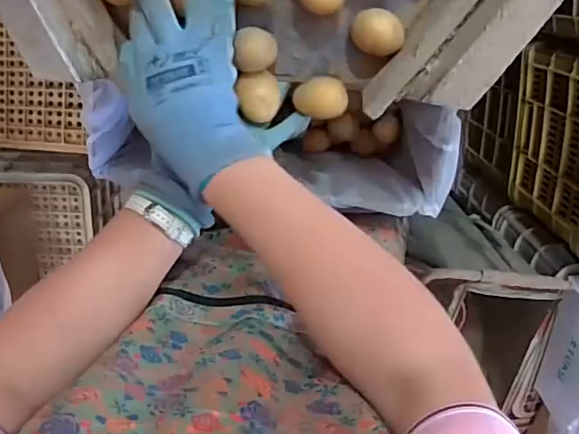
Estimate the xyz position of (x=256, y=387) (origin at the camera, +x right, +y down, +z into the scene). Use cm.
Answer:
(-2.0, 11.3, 35.4)

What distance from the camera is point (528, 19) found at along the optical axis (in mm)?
390

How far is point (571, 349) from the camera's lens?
0.831 m

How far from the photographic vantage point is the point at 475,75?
1.349 ft

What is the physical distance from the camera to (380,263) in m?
0.386

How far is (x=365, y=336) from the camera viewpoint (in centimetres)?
37.6

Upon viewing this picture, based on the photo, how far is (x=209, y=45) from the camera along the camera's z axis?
426 mm

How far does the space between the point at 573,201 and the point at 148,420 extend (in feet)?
2.754

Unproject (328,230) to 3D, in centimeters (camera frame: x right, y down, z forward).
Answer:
(2.9, 1.0, 40.3)

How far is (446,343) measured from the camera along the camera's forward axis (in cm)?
34.9

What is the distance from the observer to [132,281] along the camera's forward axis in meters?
0.432

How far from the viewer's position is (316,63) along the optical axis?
1.722ft

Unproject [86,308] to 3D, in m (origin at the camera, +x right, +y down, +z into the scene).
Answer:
(-0.155, 0.073, 0.401)
